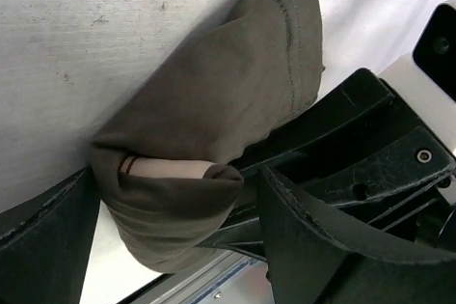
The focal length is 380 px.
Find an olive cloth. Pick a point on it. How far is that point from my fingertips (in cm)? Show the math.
Where the fingertips would meet: at (179, 172), depth ≈ 14.9 cm
Olive cloth: at (239, 81), depth ≈ 15.2 cm
Forward = object depth - fingertip depth = 15.2 - 14.9 = 0.3 cm
Right of the fingertips ≈ 2.4 cm
Down from the fingertips ≈ -3.6 cm
Total distance = sqrt(forward^2 + right^2 + down^2) = sqrt(0.3^2 + 2.4^2 + (-3.6)^2) = 4.3 cm
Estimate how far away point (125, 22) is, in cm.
12.2
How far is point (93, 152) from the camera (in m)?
0.141
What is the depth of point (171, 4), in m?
0.130
